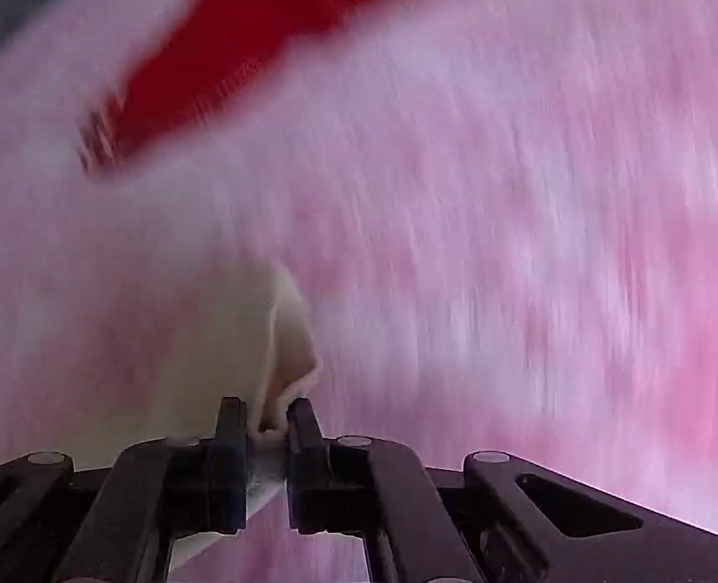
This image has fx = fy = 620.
<question>Checking: how far is the surface at (657,201) from my camera right now?</question>
<answer>154 mm</answer>
<question>how far away is the surface at (649,445) from the camera in this shot</question>
<answer>134 mm</answer>
<question>Quick check: how far is the surface at (657,201) from the surface at (649,445)?</question>
<answer>63 mm</answer>
<question>What's the camera's distance to the surface at (93,55)?</question>
<answer>379 mm</answer>
<question>Estimate how far from the lens the surface at (224,48) is.</question>
<answer>286 mm</answer>
<question>Is the surface at (28,422) in excess of 120 mm from the lens?</question>
<answer>Yes</answer>
<question>Determine the distance from the surface at (224,48) to the surface at (38,530).</question>
<answer>266 mm</answer>
